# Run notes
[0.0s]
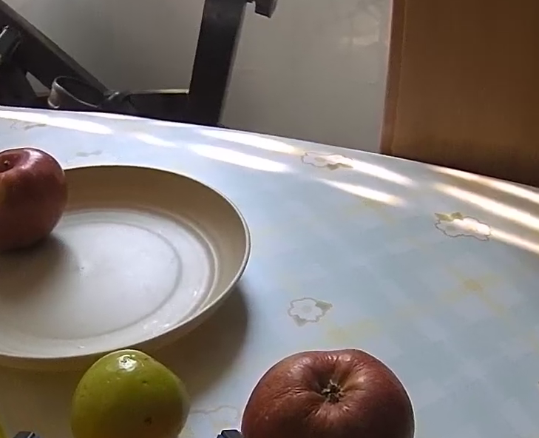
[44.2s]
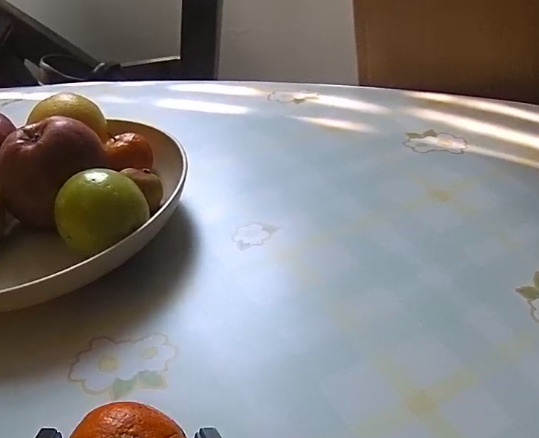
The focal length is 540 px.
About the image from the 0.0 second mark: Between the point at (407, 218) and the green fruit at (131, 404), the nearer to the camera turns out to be the green fruit at (131, 404).
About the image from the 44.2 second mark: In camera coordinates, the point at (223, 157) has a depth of 371mm.
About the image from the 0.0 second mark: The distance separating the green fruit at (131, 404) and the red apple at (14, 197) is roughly 170mm.
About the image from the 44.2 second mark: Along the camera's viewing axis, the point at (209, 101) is 466mm out.
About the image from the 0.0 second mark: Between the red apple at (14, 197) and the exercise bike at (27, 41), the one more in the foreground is the red apple.
